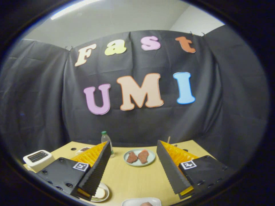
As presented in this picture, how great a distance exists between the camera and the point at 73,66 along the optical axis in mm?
868

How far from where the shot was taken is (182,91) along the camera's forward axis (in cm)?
75.0

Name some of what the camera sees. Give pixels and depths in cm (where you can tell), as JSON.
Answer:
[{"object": "white toaster", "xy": [37, 159]}, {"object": "pale green plate", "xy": [139, 157], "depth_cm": 50.8}, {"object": "white plate", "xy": [106, 191]}, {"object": "small dish", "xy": [82, 149]}, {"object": "green cap", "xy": [104, 132], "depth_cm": 52.8}, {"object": "white tray", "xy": [141, 202]}]

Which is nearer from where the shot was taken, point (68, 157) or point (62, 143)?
point (68, 157)

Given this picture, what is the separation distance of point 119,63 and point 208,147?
139.1 cm

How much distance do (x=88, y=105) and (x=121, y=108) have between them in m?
0.337

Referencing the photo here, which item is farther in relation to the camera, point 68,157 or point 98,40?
point 98,40

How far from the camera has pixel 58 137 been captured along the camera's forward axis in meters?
0.656

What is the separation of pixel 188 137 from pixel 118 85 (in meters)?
0.852

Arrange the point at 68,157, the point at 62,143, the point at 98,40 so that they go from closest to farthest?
the point at 68,157 < the point at 62,143 < the point at 98,40

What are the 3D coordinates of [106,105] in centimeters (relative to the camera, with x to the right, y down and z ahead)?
(-27.5, 2.9, 80.7)

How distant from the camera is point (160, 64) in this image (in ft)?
2.502

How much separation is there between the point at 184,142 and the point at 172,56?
0.918 metres

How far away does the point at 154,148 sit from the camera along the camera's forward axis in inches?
27.14

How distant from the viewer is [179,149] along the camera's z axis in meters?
0.099

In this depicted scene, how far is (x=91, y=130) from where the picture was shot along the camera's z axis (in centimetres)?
81.8

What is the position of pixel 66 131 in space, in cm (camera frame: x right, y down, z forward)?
(-80.0, 35.5, 78.6)

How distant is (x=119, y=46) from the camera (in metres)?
0.815
